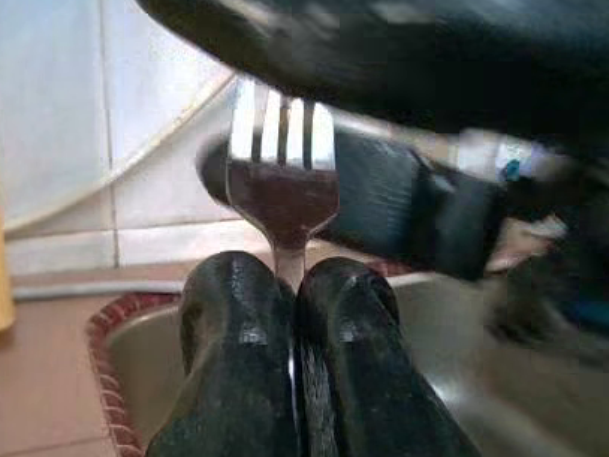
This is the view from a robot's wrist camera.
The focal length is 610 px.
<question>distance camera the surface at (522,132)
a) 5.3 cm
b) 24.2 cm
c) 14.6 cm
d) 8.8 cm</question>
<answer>d)</answer>
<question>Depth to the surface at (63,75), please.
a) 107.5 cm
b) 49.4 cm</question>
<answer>b)</answer>
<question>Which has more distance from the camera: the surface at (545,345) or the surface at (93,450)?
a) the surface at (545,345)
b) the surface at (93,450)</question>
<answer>b)</answer>
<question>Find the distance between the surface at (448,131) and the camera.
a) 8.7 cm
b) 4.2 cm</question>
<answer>a)</answer>
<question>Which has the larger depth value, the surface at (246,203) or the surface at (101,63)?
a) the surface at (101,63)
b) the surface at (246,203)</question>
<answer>a)</answer>
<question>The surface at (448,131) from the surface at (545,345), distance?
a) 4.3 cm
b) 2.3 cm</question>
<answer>a)</answer>
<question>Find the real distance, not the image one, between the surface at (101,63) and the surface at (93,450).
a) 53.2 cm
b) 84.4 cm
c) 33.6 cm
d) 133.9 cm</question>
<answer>c)</answer>
